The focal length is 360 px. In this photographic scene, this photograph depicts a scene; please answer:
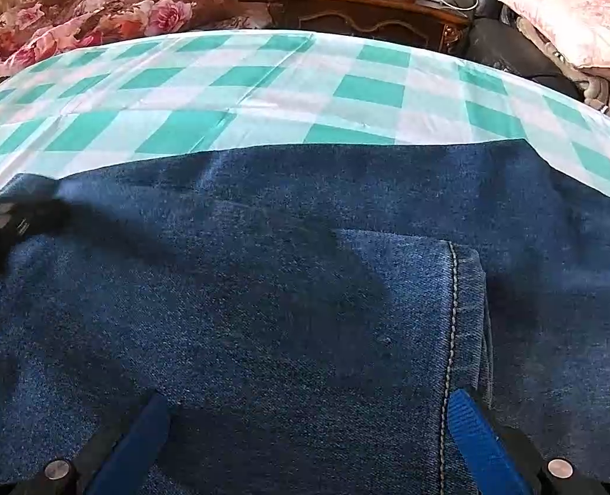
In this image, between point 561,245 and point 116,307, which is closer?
point 116,307

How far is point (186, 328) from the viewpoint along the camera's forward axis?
122mm

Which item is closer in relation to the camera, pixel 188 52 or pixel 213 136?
pixel 213 136

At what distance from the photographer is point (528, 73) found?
499 mm

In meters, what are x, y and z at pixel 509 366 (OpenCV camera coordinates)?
(0.079, 0.043, 0.118)

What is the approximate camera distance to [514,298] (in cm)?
13.6

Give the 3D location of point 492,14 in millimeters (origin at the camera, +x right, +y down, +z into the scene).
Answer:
(556, -738, 832)

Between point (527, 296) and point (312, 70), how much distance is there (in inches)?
11.12

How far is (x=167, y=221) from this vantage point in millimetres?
151

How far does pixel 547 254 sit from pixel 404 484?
13.7 centimetres

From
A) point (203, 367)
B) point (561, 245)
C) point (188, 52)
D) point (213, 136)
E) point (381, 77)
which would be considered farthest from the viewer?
point (188, 52)

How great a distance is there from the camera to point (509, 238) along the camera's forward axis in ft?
0.54

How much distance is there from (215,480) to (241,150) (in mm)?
159

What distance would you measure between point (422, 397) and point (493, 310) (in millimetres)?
54

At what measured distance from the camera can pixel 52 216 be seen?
146 millimetres

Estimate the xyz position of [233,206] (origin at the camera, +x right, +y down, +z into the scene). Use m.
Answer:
(-0.031, -0.018, 0.155)

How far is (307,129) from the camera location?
0.789ft

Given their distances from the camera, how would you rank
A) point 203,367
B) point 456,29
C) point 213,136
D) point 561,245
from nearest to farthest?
point 203,367 → point 561,245 → point 213,136 → point 456,29

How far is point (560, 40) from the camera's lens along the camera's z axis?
0.48 meters

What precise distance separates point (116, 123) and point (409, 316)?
27.5cm

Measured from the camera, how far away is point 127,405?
103 mm

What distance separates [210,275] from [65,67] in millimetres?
542

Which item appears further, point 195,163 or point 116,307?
point 195,163
